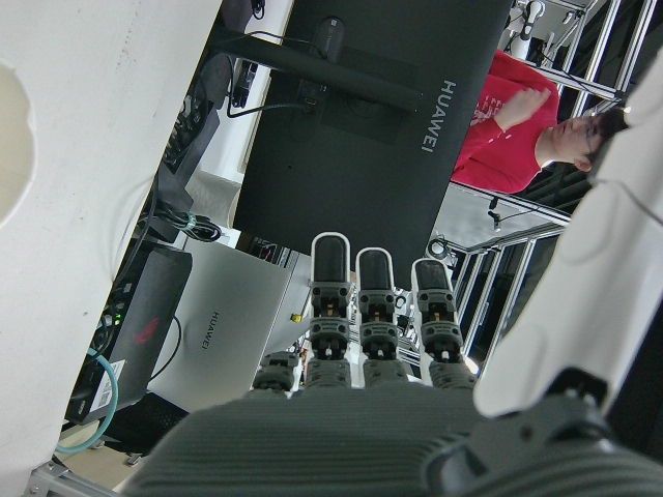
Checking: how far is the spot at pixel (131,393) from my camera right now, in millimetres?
786 millimetres from the camera.
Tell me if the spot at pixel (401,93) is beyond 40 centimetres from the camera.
yep
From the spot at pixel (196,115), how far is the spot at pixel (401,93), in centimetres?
Approximately 32.0 centimetres.
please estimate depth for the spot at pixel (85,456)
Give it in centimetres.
It's roughly 74.6 centimetres from the lens.
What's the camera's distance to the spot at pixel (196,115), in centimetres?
75.2 centimetres, roughly.
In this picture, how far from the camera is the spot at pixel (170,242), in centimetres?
79.8 centimetres.
